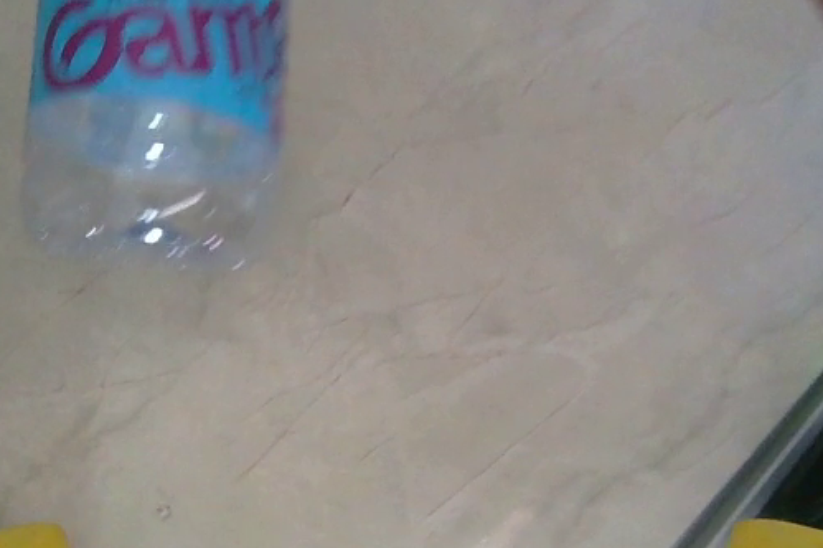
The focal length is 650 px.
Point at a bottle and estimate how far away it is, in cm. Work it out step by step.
Location: (157, 111)
Opposite edges: (32, 80), (280, 92)
Apparent span = √((280 - 32)² + (92 - 80)²) = 248 px
Physical span ≈ 6.5 cm
Distance from the camera = focal length × physical span / apparent span = 650 × 6.5 / 248 = 17.0 cm
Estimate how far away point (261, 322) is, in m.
0.281
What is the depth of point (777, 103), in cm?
45.6
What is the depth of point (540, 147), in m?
0.364
